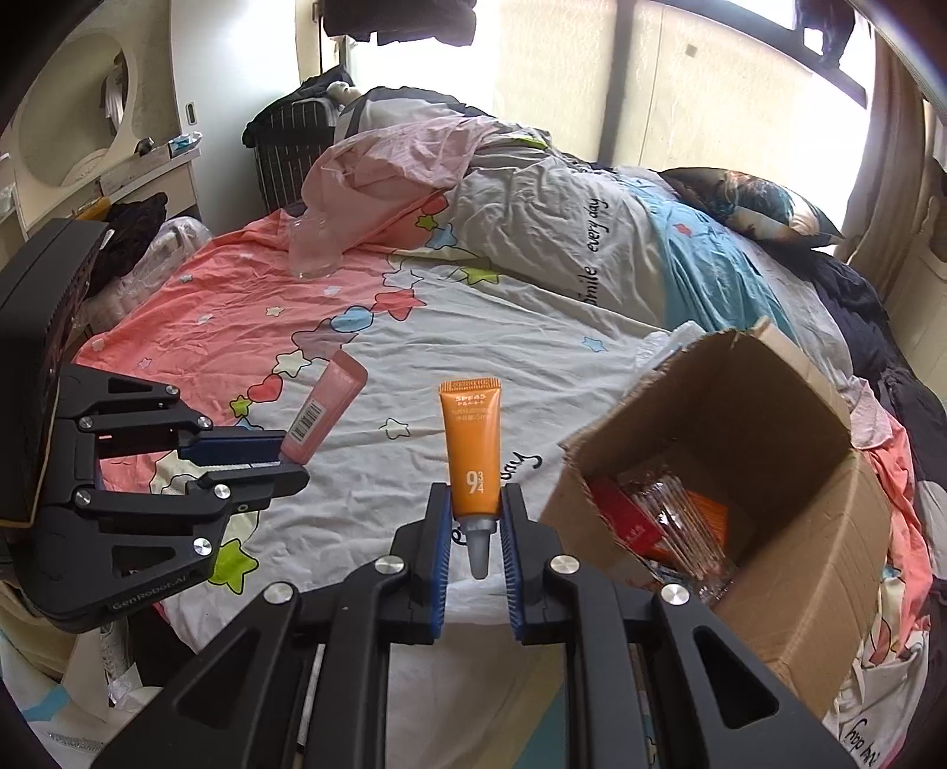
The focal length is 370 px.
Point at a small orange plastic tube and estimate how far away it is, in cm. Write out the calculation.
Position in the image: (472, 447)
Edges: (449, 482), (500, 476)
Apparent size = √((500 - 449)² + (482 - 476)²) = 51 px
Physical size ≈ 1.7 cm
Distance = focal length × physical size / apparent size = 370 × 1.7 / 51 = 12.3 cm
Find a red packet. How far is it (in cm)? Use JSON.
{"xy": [628, 521], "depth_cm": 23.9}
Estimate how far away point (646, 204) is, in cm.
52.1
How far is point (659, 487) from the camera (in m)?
0.28
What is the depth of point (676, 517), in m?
0.27
